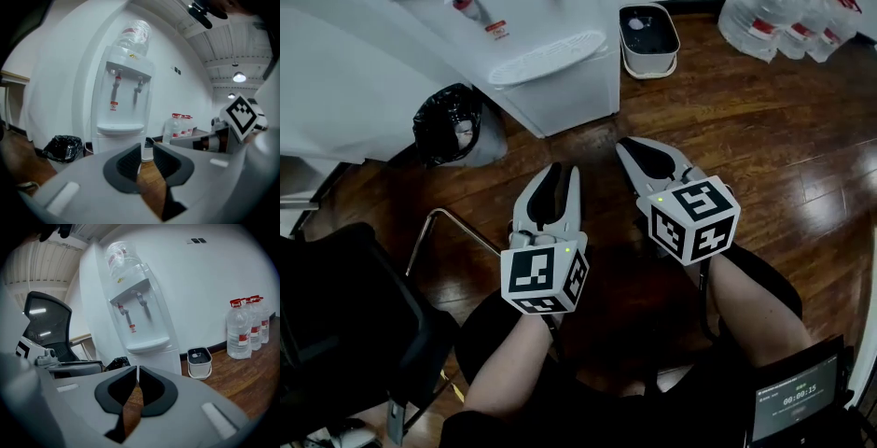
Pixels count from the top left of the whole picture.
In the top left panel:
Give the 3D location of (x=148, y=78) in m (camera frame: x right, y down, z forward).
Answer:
(0.039, -0.184, 0.344)

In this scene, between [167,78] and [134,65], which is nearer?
[134,65]

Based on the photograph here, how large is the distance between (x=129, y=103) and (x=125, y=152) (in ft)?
0.914

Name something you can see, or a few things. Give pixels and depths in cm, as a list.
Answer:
- dispenser (125,100): 32.0 cm

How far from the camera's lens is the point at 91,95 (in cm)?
54.3

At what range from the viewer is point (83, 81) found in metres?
0.418

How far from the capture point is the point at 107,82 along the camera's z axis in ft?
0.854

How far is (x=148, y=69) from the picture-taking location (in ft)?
1.046

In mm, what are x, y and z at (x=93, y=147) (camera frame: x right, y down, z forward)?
(-222, 170, 243)

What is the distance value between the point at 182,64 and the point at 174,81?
66.4 cm

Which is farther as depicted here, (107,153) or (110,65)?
(110,65)

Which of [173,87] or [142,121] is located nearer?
[142,121]

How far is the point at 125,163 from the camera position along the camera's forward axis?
0.065 m

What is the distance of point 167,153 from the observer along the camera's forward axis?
0.069m

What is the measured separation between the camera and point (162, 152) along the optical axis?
3.10 inches

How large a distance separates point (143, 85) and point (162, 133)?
3.034 feet

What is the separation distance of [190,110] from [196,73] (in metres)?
1.305

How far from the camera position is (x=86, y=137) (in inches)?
21.60
